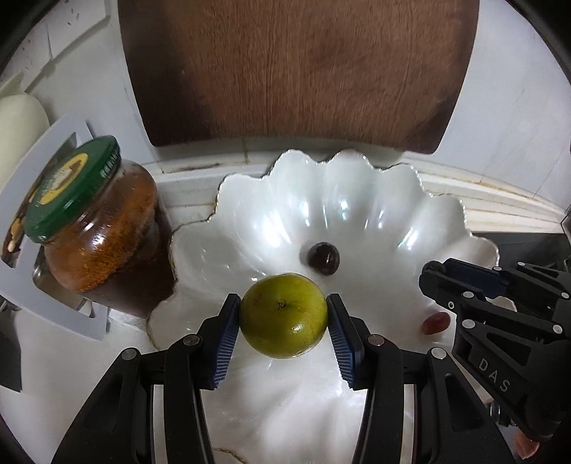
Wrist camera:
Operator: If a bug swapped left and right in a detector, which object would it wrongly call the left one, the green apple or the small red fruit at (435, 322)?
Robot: the small red fruit
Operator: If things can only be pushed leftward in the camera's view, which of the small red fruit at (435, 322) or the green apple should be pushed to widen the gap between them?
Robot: the green apple
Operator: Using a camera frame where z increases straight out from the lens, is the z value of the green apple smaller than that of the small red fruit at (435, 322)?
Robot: yes
